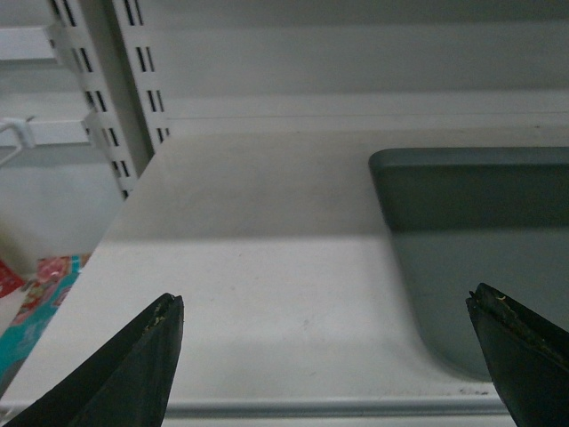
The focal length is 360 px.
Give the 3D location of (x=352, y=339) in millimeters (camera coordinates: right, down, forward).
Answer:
(41, 77, 228)

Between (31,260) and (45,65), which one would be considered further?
(31,260)

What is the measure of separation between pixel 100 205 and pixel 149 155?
4.29 inches

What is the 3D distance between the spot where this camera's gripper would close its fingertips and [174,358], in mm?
43

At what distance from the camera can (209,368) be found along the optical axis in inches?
8.49

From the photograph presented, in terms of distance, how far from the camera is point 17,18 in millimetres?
376

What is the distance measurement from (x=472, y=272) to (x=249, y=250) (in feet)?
0.571

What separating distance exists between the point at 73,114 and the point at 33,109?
0.044m

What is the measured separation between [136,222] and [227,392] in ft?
0.644

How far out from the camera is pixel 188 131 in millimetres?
471

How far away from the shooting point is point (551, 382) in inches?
2.83

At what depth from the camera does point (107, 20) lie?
16.19 inches

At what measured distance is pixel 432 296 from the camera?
0.247 metres

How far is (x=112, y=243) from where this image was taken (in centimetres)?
31.4

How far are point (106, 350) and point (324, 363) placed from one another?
0.164 m

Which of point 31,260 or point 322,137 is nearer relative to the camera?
point 322,137

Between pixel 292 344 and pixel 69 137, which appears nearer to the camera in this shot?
pixel 292 344

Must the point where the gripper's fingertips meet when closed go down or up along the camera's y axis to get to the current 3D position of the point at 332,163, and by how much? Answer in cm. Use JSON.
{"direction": "up", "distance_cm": 8.6}

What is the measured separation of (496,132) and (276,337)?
406 mm

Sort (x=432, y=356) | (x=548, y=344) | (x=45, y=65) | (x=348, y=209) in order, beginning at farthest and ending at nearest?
1. (x=45, y=65)
2. (x=348, y=209)
3. (x=432, y=356)
4. (x=548, y=344)

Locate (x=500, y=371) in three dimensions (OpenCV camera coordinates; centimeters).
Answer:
(5.1, 3.7, 8.5)

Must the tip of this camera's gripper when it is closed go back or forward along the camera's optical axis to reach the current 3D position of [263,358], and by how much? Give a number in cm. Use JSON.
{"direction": "forward", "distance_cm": 12.0}

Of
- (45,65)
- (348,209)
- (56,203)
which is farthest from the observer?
(56,203)

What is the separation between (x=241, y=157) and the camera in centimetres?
42.6

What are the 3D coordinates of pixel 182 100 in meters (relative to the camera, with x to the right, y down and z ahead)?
(-0.132, -0.149, 0.448)

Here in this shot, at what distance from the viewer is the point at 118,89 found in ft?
1.486

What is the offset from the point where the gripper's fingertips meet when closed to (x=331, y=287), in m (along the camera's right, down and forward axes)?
(0.022, 0.028, 0.163)
